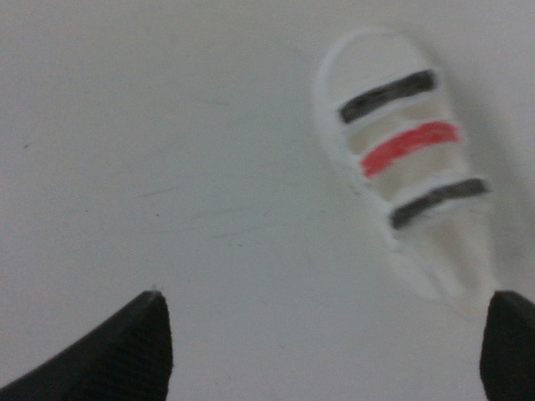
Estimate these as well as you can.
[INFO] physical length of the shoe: 126 mm.
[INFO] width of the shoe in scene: 45 mm.
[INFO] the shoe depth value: 197 mm.
